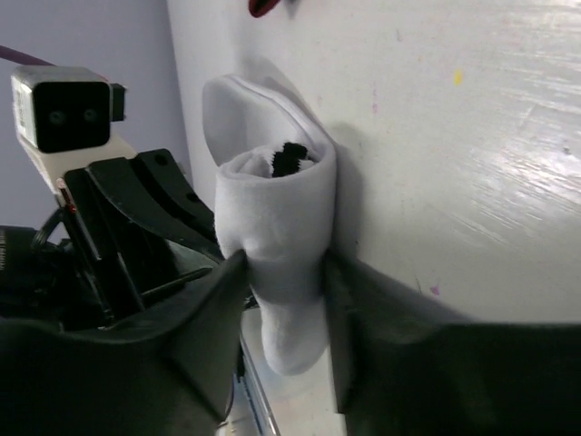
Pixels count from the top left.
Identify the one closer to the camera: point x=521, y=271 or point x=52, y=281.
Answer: point x=521, y=271
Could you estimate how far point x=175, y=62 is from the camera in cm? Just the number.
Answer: 63.6
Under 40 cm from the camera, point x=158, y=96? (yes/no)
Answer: no
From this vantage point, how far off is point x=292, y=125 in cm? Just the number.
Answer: 14.9
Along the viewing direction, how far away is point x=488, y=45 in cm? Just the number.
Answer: 6.8
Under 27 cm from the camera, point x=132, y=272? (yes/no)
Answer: yes
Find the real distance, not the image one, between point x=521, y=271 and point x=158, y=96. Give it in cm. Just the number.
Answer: 69.0
